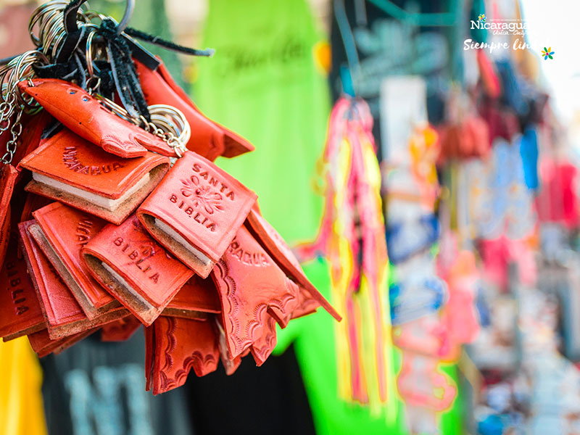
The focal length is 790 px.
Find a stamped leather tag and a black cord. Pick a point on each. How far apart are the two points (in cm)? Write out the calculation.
Stamped leather tag: pixel (93, 119), depth ≈ 27.2 cm
Black cord: pixel (167, 43), depth ≈ 33.1 cm
Offset across the image ≈ 4.2 cm
Depth offset = 33.1 - 27.2 = 5.9 cm
Distance = sqrt(offset across the image^2 + depth offset^2) = sqrt(4.2^2 + 5.9^2) = 7.2 cm
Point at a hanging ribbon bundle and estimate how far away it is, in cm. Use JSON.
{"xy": [356, 254], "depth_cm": 73.6}
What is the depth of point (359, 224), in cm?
73.8
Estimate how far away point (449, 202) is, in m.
0.821
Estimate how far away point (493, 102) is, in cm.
86.9
